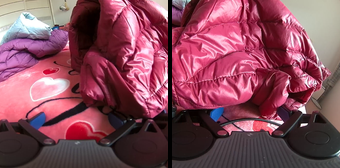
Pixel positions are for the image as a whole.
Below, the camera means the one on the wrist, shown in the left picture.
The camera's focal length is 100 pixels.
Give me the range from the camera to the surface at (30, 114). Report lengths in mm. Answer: 135 millimeters
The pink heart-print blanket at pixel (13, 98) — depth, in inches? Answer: 6.9 inches
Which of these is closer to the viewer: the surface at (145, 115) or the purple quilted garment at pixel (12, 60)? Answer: the surface at (145, 115)
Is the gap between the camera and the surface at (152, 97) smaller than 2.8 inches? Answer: no
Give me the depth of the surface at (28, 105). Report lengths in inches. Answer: 6.1 inches
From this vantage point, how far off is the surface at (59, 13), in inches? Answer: 76.0 inches
